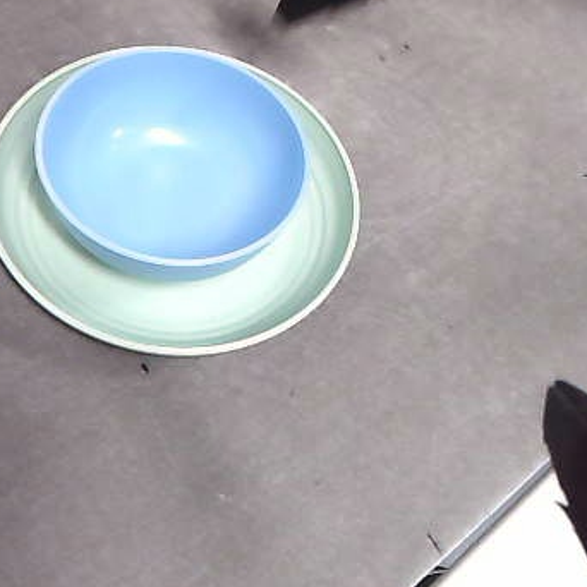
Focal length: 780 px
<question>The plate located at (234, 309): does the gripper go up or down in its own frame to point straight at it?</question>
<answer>down</answer>
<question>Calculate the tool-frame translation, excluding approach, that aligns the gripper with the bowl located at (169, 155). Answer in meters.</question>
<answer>left: 0.053 m; down: 0.050 m</answer>
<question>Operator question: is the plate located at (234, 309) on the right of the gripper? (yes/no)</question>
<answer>no</answer>
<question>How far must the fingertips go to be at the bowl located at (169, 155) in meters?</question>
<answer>approx. 0.333 m</answer>
